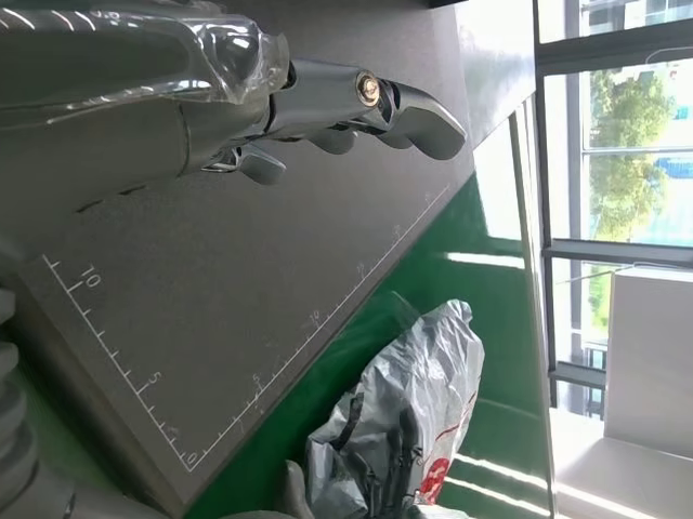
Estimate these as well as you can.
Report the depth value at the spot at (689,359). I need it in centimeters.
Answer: 281.2 cm
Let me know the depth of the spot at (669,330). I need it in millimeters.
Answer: 2826 mm
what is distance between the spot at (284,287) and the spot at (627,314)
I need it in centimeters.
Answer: 329.5 cm
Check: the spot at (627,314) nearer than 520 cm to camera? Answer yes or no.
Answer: yes
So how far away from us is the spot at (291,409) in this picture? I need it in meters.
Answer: 0.272 m
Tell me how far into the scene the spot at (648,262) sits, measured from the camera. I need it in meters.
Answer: 2.893 m
